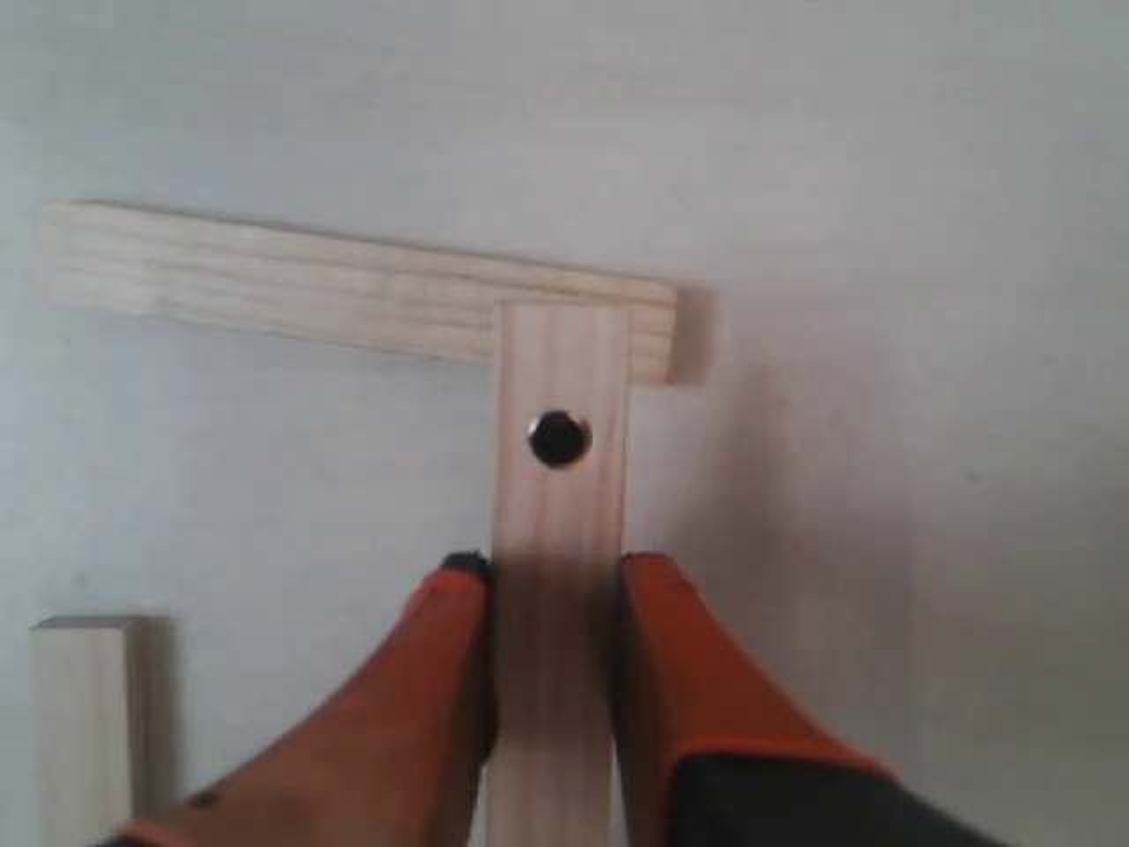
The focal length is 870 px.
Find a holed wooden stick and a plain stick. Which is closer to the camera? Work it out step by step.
Holed wooden stick: pixel (560, 532), depth ≈ 10.4 cm
Plain stick: pixel (320, 292), depth ≈ 15.0 cm
Depths: 10.4 < 15.0
Answer: holed wooden stick
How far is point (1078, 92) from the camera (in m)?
0.15
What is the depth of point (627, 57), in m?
0.15
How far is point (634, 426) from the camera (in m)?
0.15
